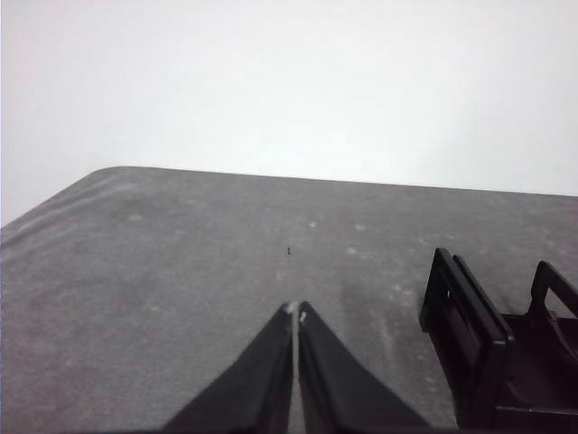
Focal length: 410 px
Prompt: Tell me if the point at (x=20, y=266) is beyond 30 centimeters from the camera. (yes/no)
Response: Yes.

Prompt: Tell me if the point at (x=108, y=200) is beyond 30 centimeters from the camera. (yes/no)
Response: Yes.

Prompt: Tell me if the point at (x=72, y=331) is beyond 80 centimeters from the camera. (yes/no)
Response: No.

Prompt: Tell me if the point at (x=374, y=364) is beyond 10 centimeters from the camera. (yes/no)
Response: Yes.

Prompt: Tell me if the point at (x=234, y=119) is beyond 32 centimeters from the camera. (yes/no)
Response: Yes.

